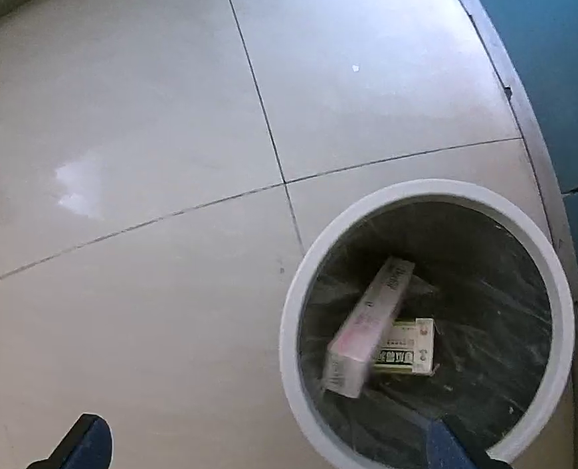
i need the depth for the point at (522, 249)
13.7 in

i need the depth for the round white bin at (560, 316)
11.6 in

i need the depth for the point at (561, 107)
16.1 in

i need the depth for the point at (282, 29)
24.5 in

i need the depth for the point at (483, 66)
23.6 in

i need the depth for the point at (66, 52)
25.3 in

